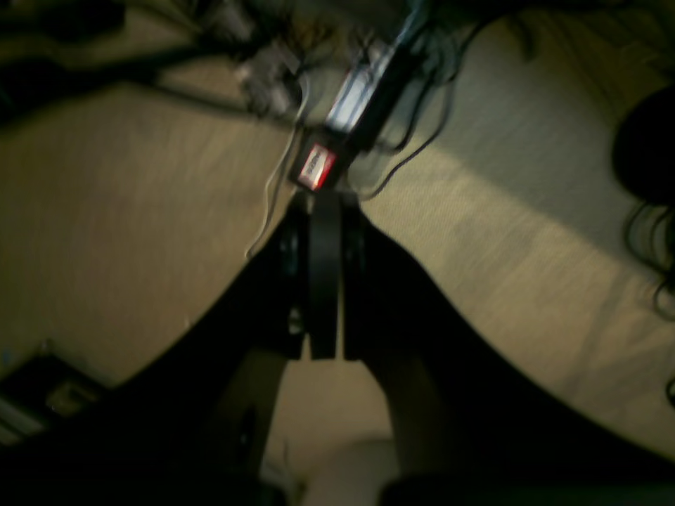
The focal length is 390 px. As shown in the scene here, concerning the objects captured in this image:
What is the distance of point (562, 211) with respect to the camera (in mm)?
353

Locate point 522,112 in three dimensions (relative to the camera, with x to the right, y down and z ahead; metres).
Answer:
(0.157, -0.119, 0.328)

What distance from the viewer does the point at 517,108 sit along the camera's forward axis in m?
0.327

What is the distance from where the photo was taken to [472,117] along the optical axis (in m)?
0.338

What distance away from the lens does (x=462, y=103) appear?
0.336 meters

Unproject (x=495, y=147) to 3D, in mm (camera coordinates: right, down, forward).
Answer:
(140, -94, 345)

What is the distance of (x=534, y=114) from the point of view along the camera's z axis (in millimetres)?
327

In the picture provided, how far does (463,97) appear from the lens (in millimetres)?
333

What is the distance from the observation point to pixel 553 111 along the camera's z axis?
32.2 centimetres

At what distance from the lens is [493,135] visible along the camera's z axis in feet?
1.117

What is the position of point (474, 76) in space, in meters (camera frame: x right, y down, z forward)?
(0.115, -0.148, 0.325)

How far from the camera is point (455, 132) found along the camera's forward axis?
13.68 inches
